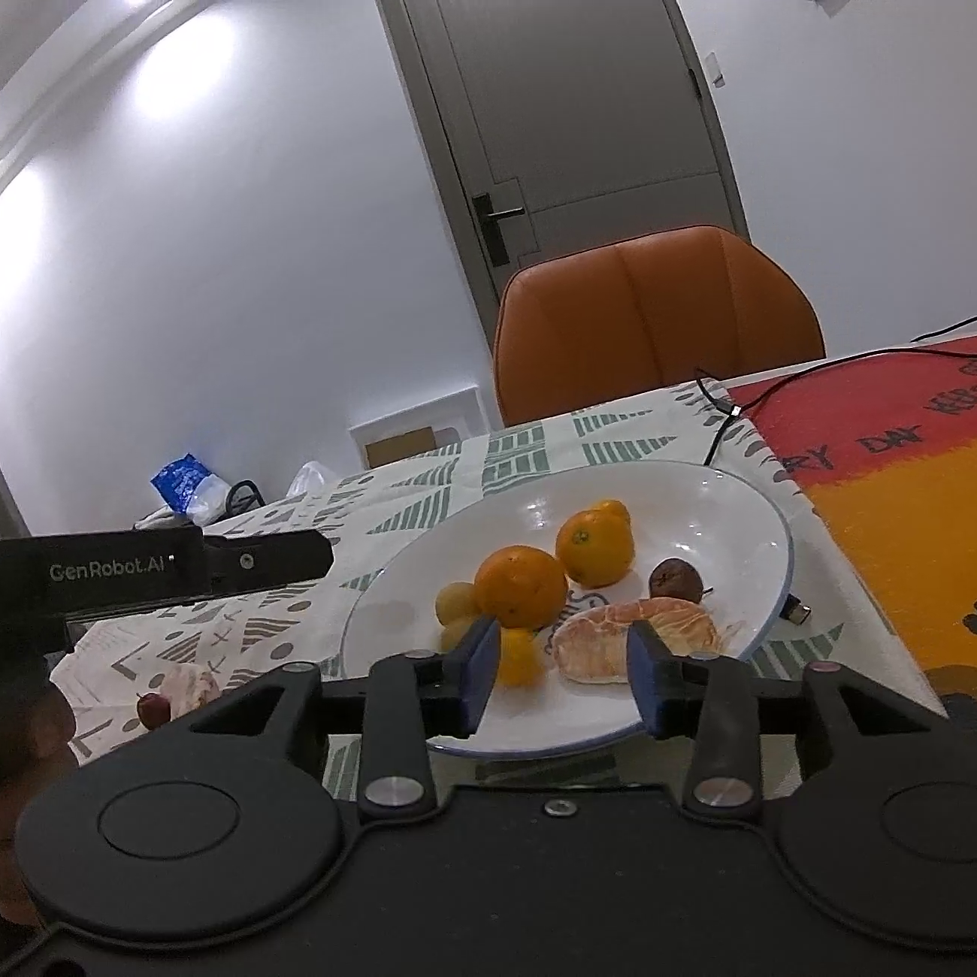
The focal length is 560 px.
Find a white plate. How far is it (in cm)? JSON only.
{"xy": [705, 517], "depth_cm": 28.1}
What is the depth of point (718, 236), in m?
0.785
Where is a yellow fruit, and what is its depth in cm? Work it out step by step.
Location: (521, 666)
Opposite edges: (518, 686), (524, 629)
Size in pixels = sqrt((524 - 518)**2 + (686 - 629)**2) = 57 px
True size ~ 2.5 cm
Depth = focal length * true size / size in pixels = 560 * 2.5 / 57 = 24.6 cm
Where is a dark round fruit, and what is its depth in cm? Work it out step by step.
Location: (672, 578)
Opposite edges: (650, 575), (703, 583)
Size in pixels = sqrt((703 - 650)**2 + (583 - 575)**2) = 54 px
True size ~ 2.4 cm
Depth = focal length * true size / size in pixels = 560 * 2.4 / 54 = 24.9 cm
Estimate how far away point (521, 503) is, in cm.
33.7
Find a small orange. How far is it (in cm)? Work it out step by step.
Location: (521, 588)
Opposite edges: (474, 587), (567, 587)
Size in pixels = 567 - 474 = 93 px
True size ~ 4.5 cm
Depth = focal length * true size / size in pixels = 560 * 4.5 / 93 = 27.1 cm
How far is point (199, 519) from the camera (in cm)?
172.2
